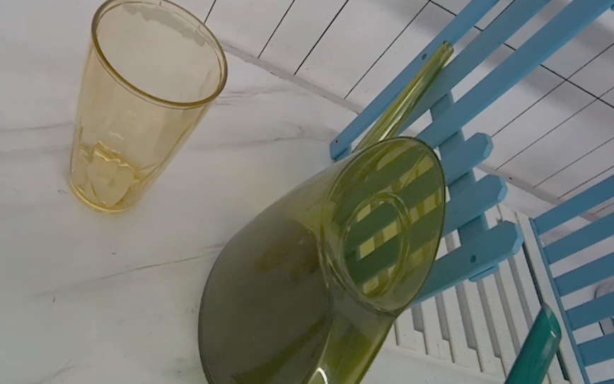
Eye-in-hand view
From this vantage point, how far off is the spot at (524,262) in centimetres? 63.5
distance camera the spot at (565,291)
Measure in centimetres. 61.6
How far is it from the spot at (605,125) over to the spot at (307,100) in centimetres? 40.6
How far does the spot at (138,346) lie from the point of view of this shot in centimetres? 31.1
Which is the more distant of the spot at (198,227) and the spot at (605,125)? spot at (605,125)
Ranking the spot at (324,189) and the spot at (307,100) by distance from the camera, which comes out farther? spot at (307,100)
